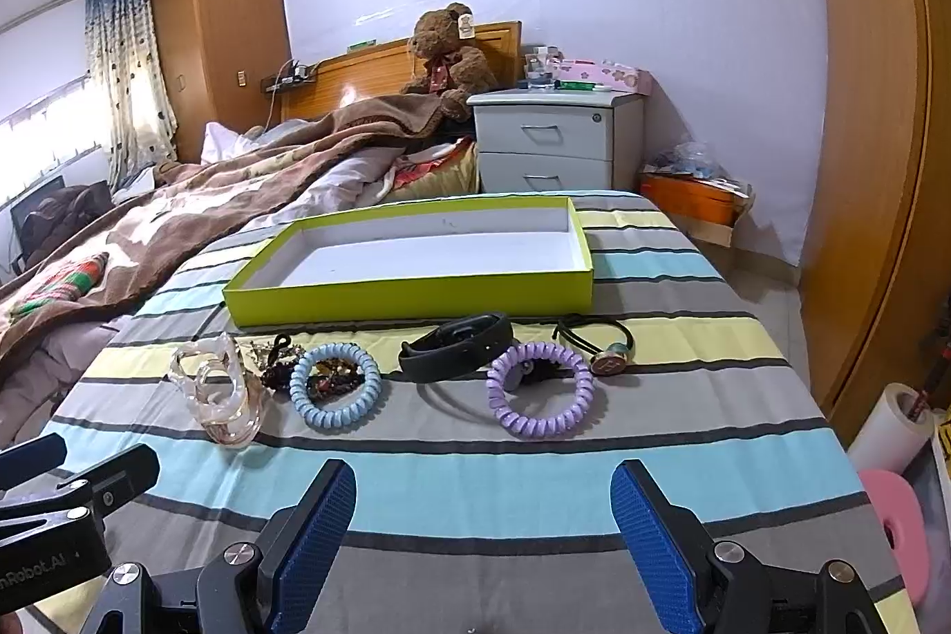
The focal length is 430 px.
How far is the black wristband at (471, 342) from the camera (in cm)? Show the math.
Physical span ≈ 5.9 cm
Edge pixels: (401, 368), (511, 328)
Apparent span = √((511 − 401)² + (368 − 328)²) = 117 px
Depth = focal length × physical span / apparent span = 430 × 5.9 / 117 = 21.7 cm
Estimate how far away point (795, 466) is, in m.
0.162
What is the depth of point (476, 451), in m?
0.196
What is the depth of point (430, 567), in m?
0.151
